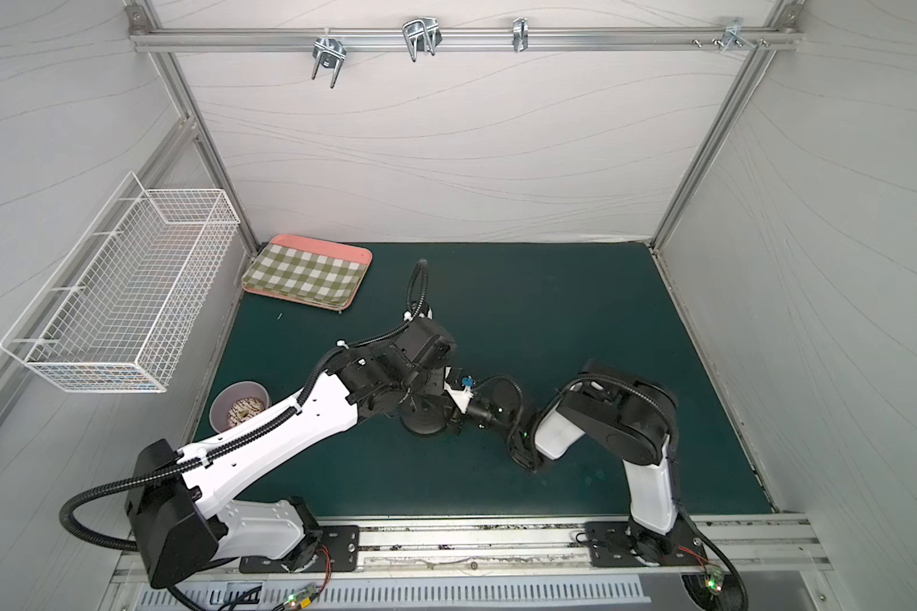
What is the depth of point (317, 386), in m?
0.504
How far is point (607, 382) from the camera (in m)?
0.570
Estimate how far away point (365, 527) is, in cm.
78.4
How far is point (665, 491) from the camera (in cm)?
59.0
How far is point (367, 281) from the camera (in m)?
1.164
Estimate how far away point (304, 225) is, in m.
1.219
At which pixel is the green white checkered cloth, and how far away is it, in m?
(293, 273), 1.162 m
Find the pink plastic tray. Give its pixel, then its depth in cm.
(306, 245), 123.2 cm
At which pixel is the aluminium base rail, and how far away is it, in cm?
(388, 548), 76.7 cm
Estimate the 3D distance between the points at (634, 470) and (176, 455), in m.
0.551
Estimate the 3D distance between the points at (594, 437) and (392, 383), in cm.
26.8
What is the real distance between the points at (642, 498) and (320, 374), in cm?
48.4
